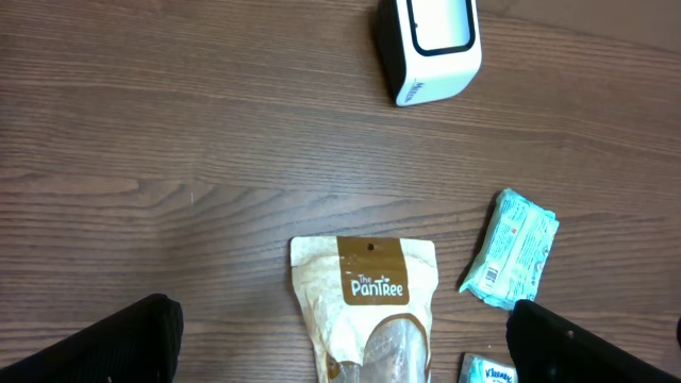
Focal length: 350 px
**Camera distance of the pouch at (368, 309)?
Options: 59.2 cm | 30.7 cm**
30.7 cm

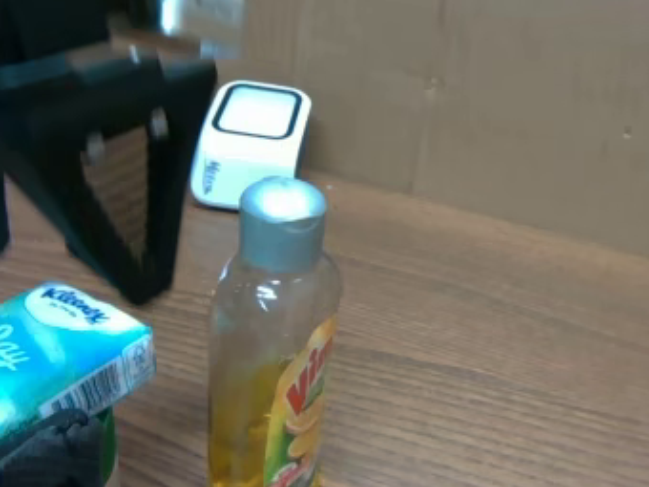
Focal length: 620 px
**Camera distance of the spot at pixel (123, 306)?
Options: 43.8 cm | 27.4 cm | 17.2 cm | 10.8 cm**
43.8 cm

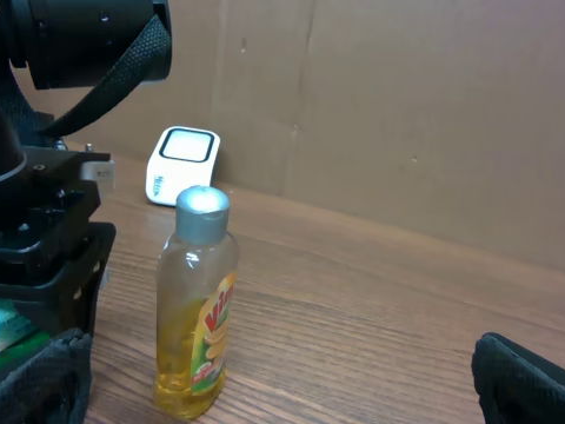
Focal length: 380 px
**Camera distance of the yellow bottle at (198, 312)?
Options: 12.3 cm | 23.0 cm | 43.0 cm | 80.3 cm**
23.0 cm

